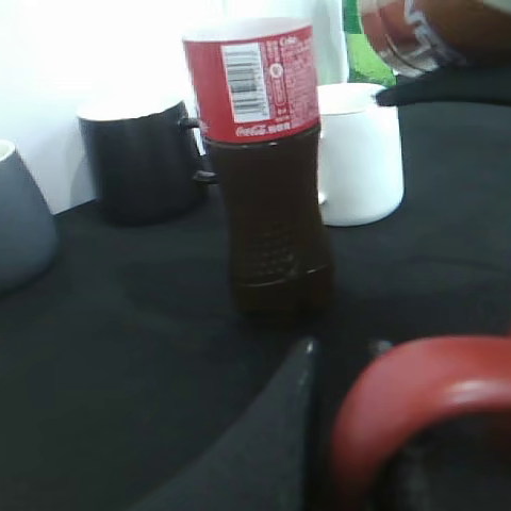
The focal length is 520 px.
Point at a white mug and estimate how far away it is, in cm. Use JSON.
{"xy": [357, 154], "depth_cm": 35.6}
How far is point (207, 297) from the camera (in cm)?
31.1
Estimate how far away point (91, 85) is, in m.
0.447
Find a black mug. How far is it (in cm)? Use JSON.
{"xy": [139, 160], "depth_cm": 39.1}
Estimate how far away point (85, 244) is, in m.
0.385
